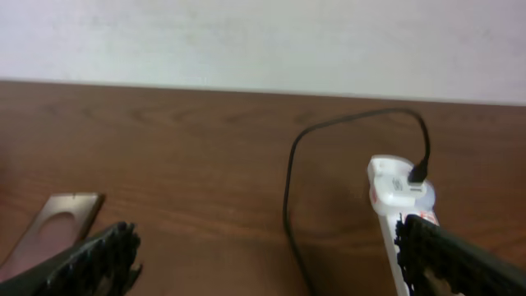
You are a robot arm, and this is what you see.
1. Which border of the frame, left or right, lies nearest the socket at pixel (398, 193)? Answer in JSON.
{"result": "right"}
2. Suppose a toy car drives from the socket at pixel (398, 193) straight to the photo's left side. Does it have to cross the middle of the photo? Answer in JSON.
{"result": "yes"}
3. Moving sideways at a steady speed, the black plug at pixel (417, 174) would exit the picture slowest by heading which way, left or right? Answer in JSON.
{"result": "left"}
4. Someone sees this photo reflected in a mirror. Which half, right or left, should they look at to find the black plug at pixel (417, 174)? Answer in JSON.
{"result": "left"}
